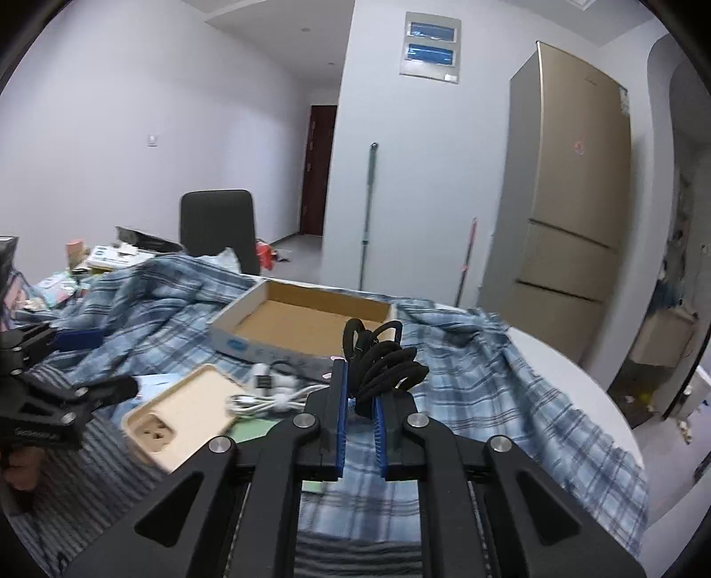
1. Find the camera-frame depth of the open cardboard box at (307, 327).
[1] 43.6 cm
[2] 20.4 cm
1
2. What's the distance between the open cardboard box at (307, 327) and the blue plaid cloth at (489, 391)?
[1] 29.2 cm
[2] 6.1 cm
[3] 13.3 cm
1
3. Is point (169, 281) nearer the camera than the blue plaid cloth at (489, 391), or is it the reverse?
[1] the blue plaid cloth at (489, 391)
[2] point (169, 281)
1
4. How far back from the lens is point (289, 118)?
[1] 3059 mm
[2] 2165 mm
1
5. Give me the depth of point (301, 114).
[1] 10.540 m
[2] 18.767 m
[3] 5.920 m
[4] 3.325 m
4
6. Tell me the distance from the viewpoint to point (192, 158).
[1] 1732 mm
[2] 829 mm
1
